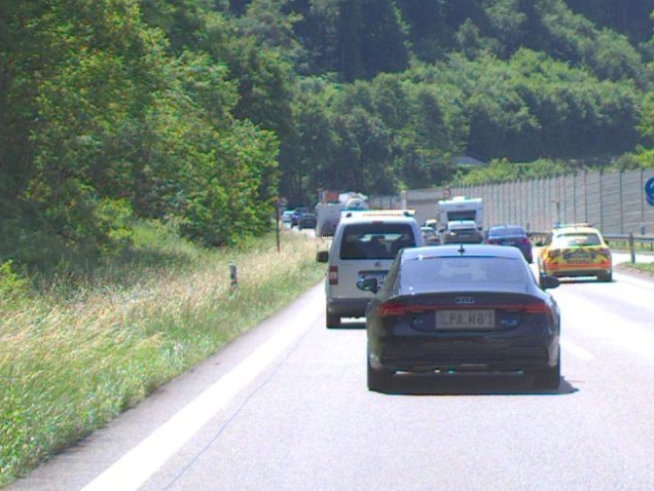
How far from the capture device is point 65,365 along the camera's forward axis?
79.5ft

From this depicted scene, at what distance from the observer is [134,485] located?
20340mm

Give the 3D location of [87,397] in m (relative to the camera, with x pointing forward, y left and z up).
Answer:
(23.55, 1.69, -1.07)

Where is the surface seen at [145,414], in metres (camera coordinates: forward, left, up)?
(28.43, 1.55, -1.43)

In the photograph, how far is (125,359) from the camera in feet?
96.1

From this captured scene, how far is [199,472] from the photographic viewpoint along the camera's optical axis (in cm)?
2131

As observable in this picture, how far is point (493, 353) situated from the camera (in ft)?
102

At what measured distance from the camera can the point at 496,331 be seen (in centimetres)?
3113

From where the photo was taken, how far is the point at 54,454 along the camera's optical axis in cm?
2173

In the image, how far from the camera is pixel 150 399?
96.2 feet

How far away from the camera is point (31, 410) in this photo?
2146 centimetres
